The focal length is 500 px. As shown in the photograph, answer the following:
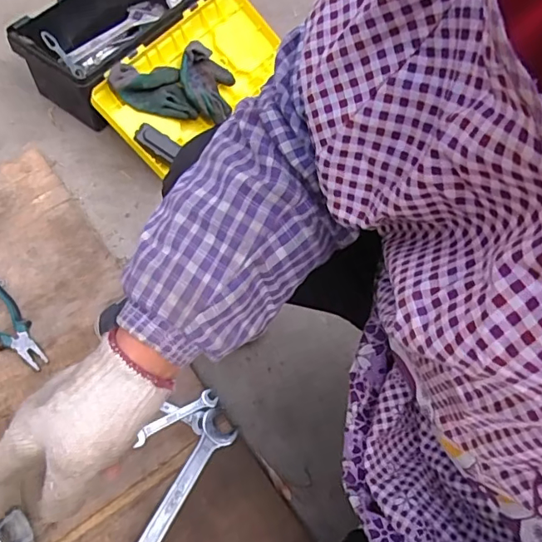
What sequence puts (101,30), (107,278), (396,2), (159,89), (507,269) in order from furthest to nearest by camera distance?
(101,30), (159,89), (107,278), (396,2), (507,269)

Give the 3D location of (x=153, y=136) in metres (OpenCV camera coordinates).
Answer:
(-0.236, -0.264, 0.940)

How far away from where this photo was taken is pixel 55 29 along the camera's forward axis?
99.2cm

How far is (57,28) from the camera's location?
99.8 centimetres

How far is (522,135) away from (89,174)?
0.923 metres

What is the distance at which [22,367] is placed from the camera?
2.492 feet

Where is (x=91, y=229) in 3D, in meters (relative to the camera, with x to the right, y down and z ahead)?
(-0.344, -0.081, 0.901)

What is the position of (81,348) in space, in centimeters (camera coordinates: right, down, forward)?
(-31.6, 12.6, 78.6)

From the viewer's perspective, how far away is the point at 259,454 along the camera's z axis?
2.519ft

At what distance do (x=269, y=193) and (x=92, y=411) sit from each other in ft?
0.584

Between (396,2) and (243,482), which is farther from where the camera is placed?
(243,482)

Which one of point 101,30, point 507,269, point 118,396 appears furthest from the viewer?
point 101,30

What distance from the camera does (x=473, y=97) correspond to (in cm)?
20.4

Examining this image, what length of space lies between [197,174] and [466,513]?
0.317 m

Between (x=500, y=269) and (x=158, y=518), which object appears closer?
(x=500, y=269)

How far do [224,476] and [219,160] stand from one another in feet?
1.825

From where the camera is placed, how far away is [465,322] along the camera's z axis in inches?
7.90

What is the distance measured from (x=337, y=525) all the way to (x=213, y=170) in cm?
61.9

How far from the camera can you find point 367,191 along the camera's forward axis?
0.272 meters

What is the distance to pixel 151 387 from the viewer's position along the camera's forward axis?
0.326 m

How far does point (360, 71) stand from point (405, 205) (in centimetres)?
7.0

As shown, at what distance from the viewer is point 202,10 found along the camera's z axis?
1.032 meters

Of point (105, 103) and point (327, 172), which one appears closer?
point (327, 172)
